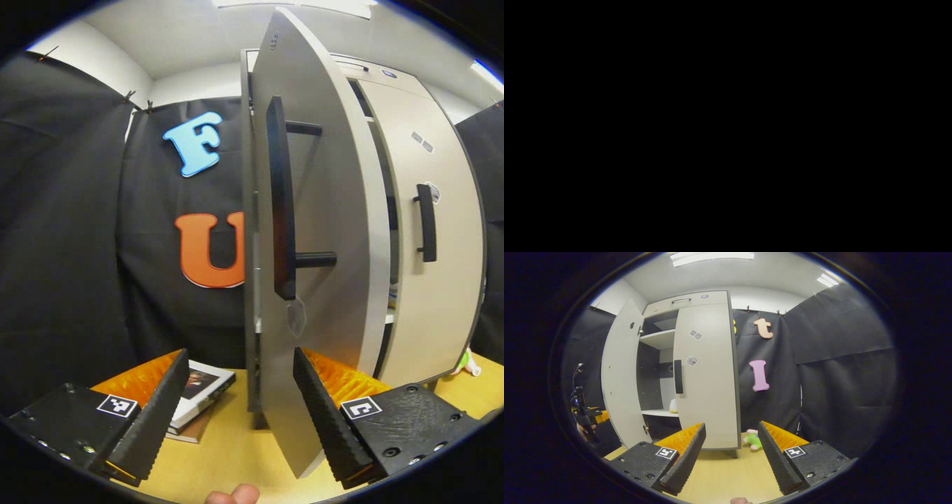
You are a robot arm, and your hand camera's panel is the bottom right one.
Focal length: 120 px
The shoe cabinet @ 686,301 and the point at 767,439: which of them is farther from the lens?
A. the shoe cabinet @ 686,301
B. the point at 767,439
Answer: A
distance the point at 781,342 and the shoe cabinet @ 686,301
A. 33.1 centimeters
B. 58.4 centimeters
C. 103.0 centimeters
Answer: C
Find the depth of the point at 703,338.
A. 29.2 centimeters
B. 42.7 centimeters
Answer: B
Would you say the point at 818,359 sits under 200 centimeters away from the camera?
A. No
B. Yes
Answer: B
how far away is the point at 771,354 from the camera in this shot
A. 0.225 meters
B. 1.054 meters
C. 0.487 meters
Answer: B
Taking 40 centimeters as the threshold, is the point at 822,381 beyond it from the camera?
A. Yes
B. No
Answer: A
